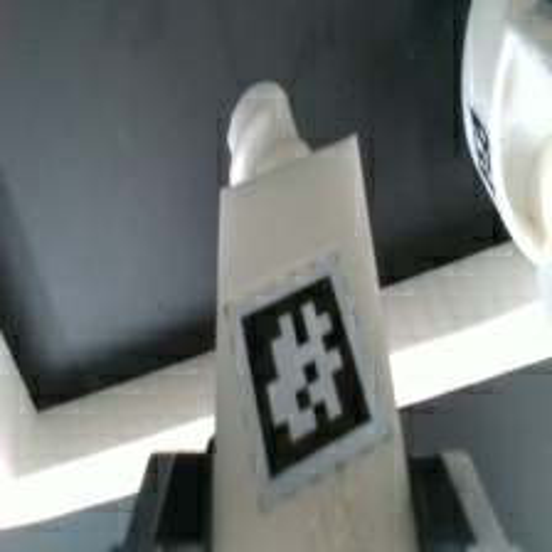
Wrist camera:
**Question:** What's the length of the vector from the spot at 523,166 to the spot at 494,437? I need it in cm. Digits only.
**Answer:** 11.9

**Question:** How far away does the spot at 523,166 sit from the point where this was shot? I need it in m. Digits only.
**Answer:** 0.169

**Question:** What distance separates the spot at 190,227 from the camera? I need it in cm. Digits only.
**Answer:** 19.6

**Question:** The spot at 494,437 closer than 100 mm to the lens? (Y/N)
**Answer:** N

